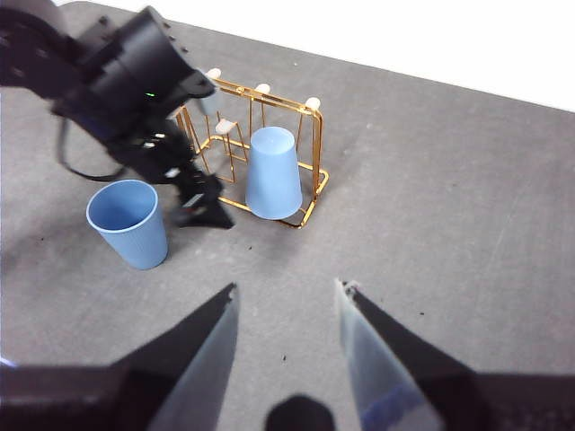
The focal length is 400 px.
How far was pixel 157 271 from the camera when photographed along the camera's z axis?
0.554m

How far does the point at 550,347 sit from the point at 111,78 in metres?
0.558

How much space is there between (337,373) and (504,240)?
31.7cm

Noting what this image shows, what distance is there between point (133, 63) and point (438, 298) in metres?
0.446

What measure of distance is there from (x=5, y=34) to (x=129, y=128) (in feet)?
0.344

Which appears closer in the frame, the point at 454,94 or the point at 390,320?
the point at 390,320

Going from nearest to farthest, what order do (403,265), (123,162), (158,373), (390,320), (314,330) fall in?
(158,373), (390,320), (123,162), (314,330), (403,265)

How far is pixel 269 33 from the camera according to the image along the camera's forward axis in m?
0.901

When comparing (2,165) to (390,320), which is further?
(2,165)

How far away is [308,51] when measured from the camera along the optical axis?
889 millimetres

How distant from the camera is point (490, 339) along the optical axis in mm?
502

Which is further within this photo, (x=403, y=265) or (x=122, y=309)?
(x=403, y=265)

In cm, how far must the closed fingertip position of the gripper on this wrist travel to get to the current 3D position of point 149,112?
28.2

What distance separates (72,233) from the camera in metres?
0.589

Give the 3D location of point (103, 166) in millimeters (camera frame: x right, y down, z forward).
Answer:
(-315, -78, 671)

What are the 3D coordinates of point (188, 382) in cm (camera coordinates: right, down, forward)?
(-2.1, 3.3, 8.0)

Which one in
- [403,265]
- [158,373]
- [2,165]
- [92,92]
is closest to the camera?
[158,373]

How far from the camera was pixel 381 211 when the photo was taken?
62.2cm

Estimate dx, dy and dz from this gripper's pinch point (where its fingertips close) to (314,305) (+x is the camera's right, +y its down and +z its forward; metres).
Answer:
(0.024, 0.090, 0.404)

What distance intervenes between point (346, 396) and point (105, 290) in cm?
33.3

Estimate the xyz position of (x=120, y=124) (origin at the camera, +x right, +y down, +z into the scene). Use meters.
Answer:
(-0.146, -0.076, 0.342)

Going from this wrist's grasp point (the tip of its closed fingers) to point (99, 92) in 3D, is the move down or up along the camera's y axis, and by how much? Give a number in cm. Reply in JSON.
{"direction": "up", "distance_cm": 12.6}

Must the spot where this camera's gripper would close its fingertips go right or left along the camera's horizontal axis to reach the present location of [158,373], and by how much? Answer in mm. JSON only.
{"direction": "left", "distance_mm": 24}

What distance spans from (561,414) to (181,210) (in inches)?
15.86

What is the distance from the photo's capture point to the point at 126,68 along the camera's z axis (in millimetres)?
315

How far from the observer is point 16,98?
0.772 metres

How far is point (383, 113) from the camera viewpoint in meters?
0.763
